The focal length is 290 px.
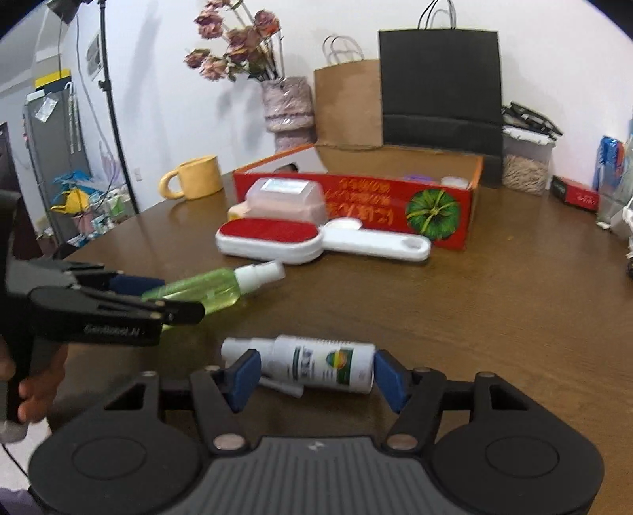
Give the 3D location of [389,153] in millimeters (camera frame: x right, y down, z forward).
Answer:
(131, -237, 481)

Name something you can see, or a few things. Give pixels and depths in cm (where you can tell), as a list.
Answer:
- clear lidded container (285, 198)
- white labelled bottle (321, 365): 15.8 cm
- red cardboard box (396, 206): 30.0 cm

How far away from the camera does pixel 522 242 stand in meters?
0.295

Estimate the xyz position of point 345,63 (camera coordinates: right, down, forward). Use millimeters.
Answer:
(68, -530, 554)

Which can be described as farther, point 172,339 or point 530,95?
point 530,95

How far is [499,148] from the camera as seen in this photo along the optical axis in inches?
17.02

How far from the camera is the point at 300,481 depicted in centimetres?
4.5

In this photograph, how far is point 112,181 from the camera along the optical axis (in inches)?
70.12

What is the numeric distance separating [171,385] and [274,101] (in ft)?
2.455

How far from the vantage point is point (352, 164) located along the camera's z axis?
53.1 centimetres

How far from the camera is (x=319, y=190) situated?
32.0cm

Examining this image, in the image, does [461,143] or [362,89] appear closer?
[461,143]

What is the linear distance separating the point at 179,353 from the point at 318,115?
69.3 cm

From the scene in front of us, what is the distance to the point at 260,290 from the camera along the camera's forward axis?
0.267 meters

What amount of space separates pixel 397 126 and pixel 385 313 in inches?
18.96

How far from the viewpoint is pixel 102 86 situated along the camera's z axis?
0.631 metres

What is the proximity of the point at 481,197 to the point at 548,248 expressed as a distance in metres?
0.182

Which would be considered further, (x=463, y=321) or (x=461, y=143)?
(x=461, y=143)
